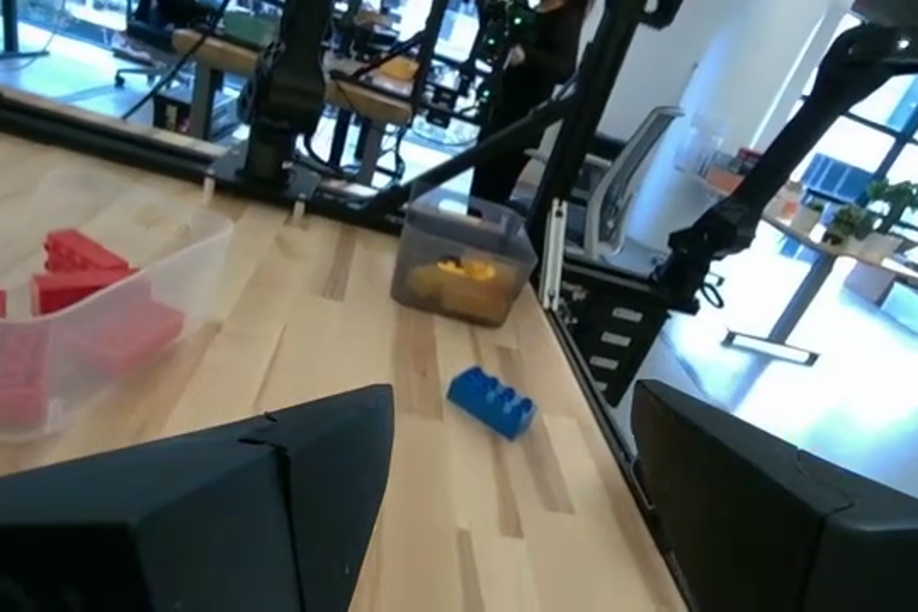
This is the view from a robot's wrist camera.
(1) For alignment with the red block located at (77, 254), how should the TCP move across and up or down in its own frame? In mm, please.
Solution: To line the gripper up with the red block located at (77, 254) in its own frame, it should move 289 mm left and 40 mm down.
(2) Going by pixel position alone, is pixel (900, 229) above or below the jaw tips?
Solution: Pixel (900, 229) appears above the jaw tips in the photo.
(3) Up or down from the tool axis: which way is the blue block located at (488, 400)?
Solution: For pointing at the blue block located at (488, 400), the required vertical shift in the gripper's own frame is down.
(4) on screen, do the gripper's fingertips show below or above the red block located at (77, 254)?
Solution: In the image, the gripper's fingertips are below the red block located at (77, 254).
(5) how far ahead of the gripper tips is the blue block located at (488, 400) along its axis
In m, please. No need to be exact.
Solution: I'd say 0.28 m.
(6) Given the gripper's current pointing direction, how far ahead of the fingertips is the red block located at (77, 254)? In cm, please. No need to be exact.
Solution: The red block located at (77, 254) is 29 cm ahead.
